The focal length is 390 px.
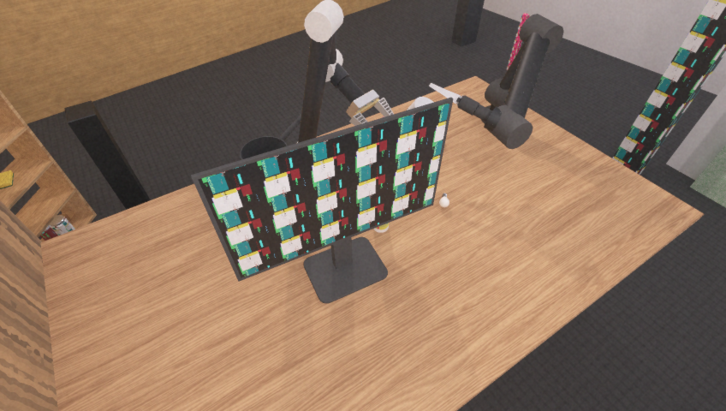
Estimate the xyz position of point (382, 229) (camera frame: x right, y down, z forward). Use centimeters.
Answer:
(6.2, 7.9, 125.9)

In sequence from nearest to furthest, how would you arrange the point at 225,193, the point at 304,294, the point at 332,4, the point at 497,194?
the point at 225,193 → the point at 332,4 → the point at 304,294 → the point at 497,194

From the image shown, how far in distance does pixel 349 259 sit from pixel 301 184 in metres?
0.39

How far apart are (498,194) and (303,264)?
2.382ft

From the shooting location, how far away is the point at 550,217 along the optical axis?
130.8 centimetres

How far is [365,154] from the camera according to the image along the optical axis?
2.879ft

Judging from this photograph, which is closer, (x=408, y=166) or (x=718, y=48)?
(x=408, y=166)

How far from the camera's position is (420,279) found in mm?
1149

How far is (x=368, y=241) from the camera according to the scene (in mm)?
1231

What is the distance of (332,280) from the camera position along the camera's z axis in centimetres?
113.7

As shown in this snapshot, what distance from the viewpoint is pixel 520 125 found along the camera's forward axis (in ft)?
4.06

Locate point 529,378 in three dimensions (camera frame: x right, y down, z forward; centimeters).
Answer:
(76.2, 79.4, 178.1)

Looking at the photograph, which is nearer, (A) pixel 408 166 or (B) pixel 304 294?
(A) pixel 408 166

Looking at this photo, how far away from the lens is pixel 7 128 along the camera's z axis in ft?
6.39

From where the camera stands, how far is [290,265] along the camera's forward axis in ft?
3.88

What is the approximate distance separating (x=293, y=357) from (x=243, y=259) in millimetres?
288

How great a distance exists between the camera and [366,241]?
123.2cm

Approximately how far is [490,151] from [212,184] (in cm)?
114.3

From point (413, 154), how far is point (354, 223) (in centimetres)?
23.8

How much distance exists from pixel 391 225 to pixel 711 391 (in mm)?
1714

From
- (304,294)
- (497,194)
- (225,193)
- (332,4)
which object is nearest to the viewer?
(225,193)

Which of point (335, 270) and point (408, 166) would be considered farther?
point (335, 270)

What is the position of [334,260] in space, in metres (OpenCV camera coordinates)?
(-0.084, 0.162, 1.142)
